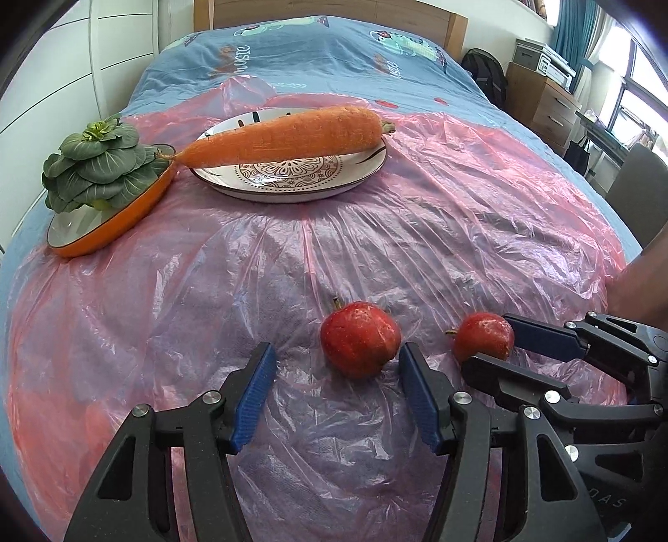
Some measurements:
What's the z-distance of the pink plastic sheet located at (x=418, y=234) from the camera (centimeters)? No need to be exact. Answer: 16 cm.
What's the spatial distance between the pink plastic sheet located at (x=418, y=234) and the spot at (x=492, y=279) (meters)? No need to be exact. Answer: 0.06 m.
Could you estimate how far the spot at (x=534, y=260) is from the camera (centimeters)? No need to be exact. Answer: 16 cm.
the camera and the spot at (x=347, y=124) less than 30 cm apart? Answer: Yes.
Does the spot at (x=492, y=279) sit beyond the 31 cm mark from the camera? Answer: No.
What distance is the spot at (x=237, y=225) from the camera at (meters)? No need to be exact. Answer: 0.15 m.
